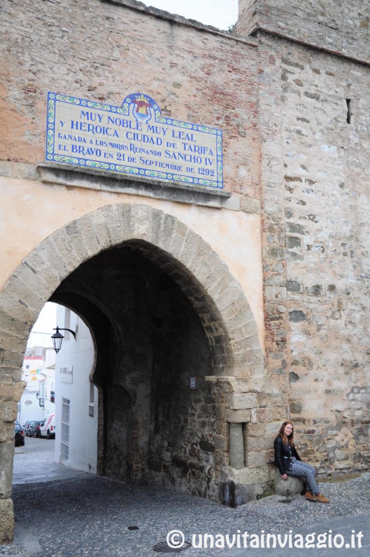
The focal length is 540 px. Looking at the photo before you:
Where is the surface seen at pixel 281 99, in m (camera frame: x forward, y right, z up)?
(6.84, 1.21, 2.27)

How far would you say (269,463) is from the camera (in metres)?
6.03

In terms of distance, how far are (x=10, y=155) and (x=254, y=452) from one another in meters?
4.02

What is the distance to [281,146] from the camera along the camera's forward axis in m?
6.75

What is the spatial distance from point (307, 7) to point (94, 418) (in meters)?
7.82

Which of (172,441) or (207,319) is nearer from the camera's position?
(207,319)

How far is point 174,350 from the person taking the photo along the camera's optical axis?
7641mm

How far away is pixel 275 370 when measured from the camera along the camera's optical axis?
6301 millimetres

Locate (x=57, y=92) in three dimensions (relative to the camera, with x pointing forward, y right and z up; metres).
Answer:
(5.52, -1.30, 1.90)

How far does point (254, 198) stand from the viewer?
654cm

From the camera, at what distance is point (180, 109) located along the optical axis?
6211 mm

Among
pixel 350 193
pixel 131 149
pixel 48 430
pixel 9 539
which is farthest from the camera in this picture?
pixel 48 430

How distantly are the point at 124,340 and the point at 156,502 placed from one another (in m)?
2.71

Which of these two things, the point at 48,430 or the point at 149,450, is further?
the point at 48,430

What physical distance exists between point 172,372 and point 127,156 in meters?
3.26

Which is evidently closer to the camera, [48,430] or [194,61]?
[194,61]

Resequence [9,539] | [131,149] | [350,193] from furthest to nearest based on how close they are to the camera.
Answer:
1. [350,193]
2. [131,149]
3. [9,539]

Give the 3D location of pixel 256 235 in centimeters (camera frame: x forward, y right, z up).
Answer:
(648, 86, 51)

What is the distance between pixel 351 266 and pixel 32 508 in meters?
4.97

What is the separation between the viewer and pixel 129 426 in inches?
330

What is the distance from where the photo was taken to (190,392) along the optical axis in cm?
708

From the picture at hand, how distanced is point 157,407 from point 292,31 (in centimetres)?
554

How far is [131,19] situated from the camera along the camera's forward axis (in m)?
6.07
